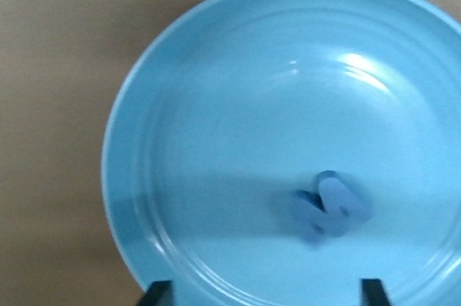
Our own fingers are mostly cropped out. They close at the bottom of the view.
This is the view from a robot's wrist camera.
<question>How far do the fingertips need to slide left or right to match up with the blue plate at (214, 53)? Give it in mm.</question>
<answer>left: 26 mm</answer>
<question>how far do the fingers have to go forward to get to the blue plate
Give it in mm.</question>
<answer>roughly 51 mm</answer>
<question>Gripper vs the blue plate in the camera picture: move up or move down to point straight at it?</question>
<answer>up</answer>
